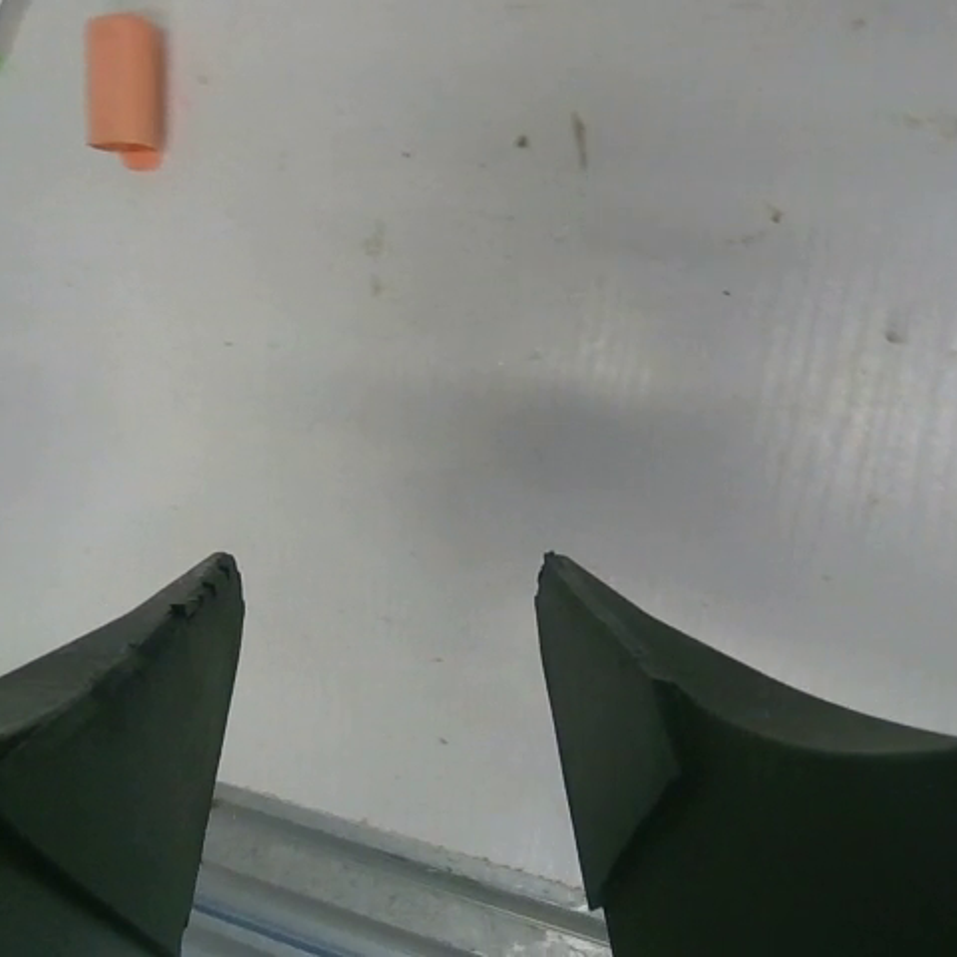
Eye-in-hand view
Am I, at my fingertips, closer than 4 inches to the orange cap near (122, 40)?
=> No.
